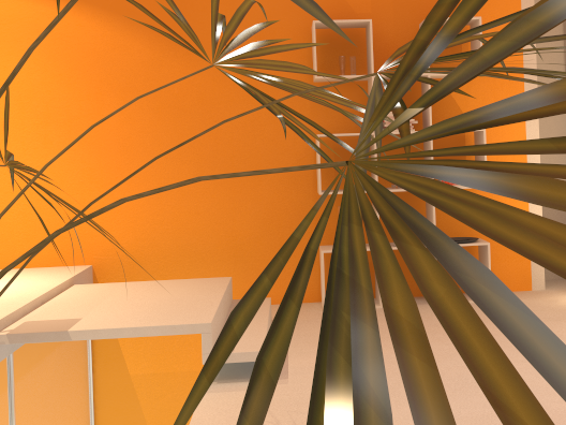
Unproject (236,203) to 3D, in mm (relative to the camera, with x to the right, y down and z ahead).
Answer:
(-332, -69, 6969)

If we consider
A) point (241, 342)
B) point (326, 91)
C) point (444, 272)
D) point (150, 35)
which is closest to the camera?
point (444, 272)

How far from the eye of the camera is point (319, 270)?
23.0 feet

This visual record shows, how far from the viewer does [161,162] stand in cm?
695

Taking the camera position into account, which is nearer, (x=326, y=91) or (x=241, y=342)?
(x=326, y=91)

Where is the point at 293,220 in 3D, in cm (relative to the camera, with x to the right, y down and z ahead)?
(8, 6, 698)

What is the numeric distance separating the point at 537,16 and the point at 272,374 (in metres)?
0.39

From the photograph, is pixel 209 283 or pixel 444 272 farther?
pixel 209 283

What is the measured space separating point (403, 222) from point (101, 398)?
653cm

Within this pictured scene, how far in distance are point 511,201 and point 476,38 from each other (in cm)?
525

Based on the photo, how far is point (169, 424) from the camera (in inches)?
279

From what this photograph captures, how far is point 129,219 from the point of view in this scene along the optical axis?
275 inches

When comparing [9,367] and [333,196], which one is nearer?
[333,196]

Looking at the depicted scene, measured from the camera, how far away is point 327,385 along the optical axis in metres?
0.78

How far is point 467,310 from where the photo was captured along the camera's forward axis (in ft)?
2.35

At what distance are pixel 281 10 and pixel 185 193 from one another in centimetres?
149

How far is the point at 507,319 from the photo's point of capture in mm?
733

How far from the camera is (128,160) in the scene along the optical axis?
695 cm

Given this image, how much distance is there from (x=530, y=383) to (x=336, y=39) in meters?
3.35

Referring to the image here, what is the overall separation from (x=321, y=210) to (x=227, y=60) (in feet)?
14.8

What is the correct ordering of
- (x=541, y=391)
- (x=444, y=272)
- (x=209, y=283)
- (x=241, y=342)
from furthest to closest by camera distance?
1. (x=209, y=283)
2. (x=241, y=342)
3. (x=541, y=391)
4. (x=444, y=272)

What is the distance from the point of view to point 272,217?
6.98 metres

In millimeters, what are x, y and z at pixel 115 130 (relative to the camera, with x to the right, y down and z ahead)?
(-1190, -591, 6940)
